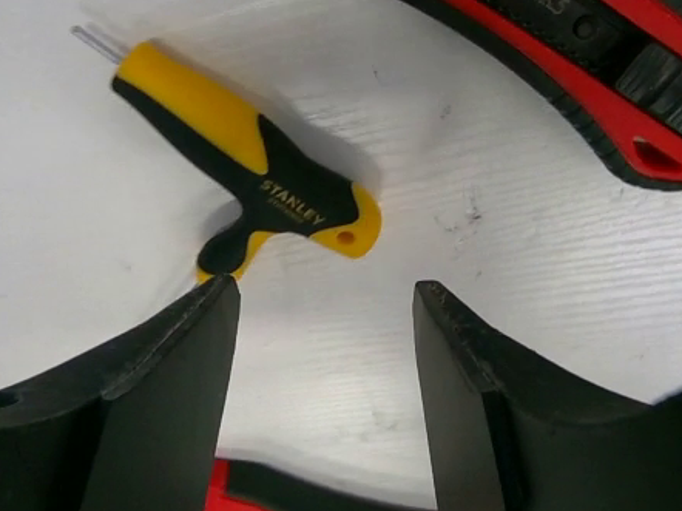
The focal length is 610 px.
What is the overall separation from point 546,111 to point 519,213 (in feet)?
0.103

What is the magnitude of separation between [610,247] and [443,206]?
0.175ft

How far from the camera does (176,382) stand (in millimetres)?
102

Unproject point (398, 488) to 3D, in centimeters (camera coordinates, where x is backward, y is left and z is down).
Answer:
(-25.8, -2.4, 9.8)

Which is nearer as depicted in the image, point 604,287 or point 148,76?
point 148,76

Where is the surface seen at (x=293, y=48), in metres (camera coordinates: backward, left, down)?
(-0.142, 0.011, -0.049)

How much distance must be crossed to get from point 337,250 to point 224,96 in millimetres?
51

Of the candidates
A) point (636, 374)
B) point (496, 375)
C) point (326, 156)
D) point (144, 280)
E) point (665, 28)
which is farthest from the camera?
point (636, 374)

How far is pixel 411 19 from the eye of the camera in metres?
0.137

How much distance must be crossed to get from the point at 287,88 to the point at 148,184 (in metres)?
0.049

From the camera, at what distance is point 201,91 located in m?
0.144

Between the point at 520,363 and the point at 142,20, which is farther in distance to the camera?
the point at 142,20

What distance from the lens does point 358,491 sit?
259mm

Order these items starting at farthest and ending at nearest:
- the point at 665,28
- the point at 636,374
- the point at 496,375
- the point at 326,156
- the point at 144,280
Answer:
the point at 636,374 > the point at 144,280 > the point at 326,156 > the point at 665,28 > the point at 496,375

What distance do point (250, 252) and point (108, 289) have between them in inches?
2.07

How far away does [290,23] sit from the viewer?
13.8cm

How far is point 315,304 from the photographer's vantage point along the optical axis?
19.4 centimetres

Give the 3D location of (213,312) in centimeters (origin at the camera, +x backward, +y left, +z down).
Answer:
(-12.9, 2.7, 1.2)

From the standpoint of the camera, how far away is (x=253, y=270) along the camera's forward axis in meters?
0.185

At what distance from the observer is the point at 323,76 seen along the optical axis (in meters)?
0.146

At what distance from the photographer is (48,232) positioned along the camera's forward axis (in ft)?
0.580

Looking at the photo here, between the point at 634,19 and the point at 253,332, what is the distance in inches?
5.57

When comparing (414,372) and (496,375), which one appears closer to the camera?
(496,375)
